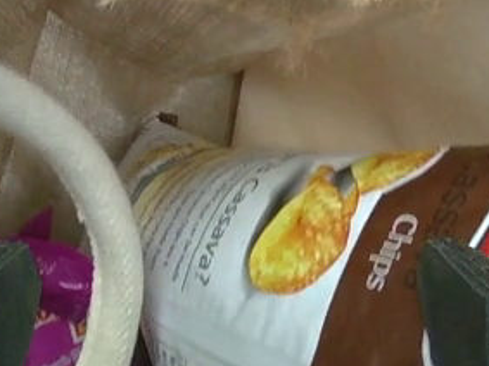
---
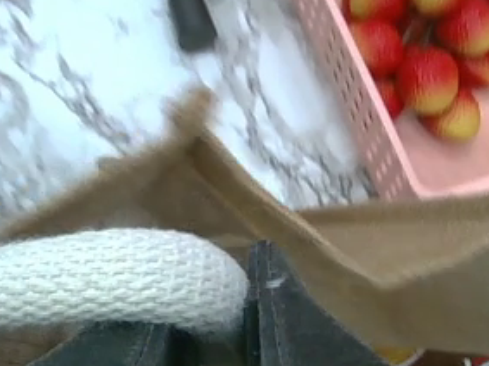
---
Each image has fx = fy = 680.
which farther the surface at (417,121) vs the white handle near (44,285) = the surface at (417,121)
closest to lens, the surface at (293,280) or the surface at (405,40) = the surface at (293,280)
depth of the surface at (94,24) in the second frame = 48.8 cm
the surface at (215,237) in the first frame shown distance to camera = 21.2 cm
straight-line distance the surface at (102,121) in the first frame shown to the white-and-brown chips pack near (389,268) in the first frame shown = 22.6 cm
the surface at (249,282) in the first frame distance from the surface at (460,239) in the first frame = 6.3 cm
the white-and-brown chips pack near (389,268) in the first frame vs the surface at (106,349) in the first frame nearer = the white-and-brown chips pack near (389,268) in the first frame
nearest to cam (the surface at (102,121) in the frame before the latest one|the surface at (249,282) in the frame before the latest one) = the surface at (249,282) in the frame before the latest one
